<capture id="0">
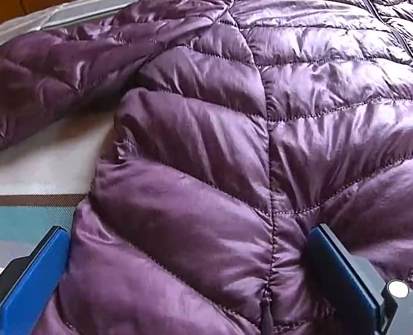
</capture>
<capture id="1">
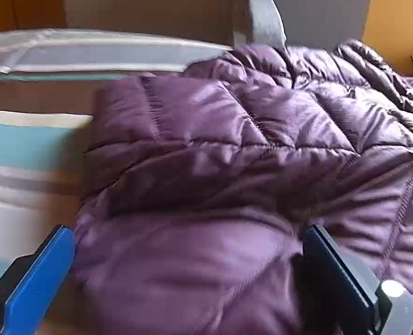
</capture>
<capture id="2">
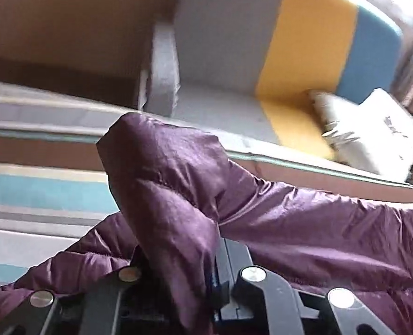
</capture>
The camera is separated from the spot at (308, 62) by 98.1 cm.
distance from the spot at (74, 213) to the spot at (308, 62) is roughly 98.4 cm
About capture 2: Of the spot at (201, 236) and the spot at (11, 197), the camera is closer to the spot at (201, 236).
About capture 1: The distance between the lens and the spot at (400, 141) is 12.7 cm.
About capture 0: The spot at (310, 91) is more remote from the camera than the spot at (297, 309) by 7.1 cm.
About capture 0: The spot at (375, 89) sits 15.8 cm from the camera.
